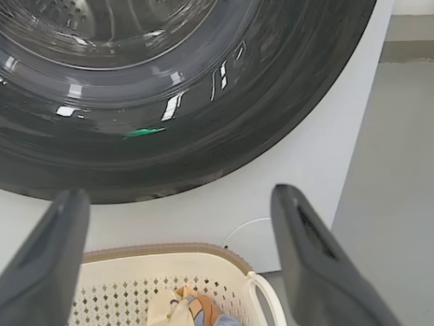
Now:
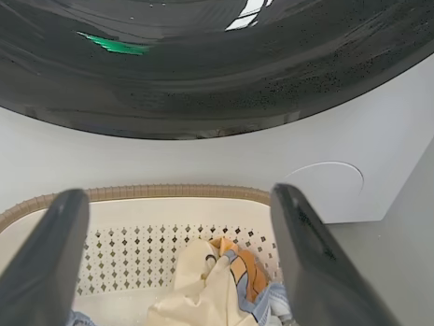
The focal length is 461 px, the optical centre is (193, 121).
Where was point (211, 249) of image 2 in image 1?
[175, 296]
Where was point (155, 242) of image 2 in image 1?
[130, 295]
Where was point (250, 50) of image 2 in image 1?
[183, 137]
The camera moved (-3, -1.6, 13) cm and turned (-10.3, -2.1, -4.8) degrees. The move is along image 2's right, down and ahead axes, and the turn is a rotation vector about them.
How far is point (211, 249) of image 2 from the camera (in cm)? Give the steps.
Same point in image 1: (175, 296)
Lens distortion: small
Without the rotation = (175, 296) rotated by (10.3, 2.1, 4.8) degrees = (182, 205)
Disparity in y = 205 - 249 = -44 px
Pixels from centre = 205 - 121 = 84 px
Depth = (focal length × move down - pixels from centre × move ahead) / disparity = (461 × (-1.6) - 84 × 13) / (-44) = (-737.6 - 1092) / (-44) = -1829.6 / (-44) = 41.6 cm
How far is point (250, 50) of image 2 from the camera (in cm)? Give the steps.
Same point in image 1: (183, 137)
Lens distortion: small
Without the rotation = (183, 137) rotated by (10.3, 2.1, 4.8) degrees = (202, 54)
Disparity in x = 202 - 250 = -48 px
Pixels from centre = 202 - 193 = 9 px
Depth = (focal length × move right - pixels from centre × move ahead) / disparity = (461 × (-3) - 9 × 13) / (-48) = (-1383 - 117) / (-48) = -1500 / (-48) = 31.2 cm
